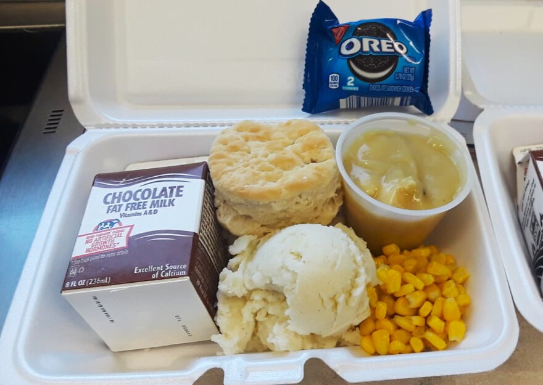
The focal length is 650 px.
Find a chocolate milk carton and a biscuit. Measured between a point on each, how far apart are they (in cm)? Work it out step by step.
Chocolate milk carton: at (149, 258), depth ~ 34.0 cm
Biscuit: at (274, 176), depth ~ 36.6 cm
Difference in the image plane ~ 7.8 cm
Depth difference = 36.6 - 34.0 = 2.6 cm
Total distance = sqrt(difference in the image plane**2 + depth difference**2) = sqrt(7.8**2 + 2.6**2) = 8.2 cm
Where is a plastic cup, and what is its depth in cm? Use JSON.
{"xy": [389, 216], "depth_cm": 36.8}
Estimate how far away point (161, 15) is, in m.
0.445
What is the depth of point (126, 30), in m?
0.444
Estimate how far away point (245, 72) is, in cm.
44.7
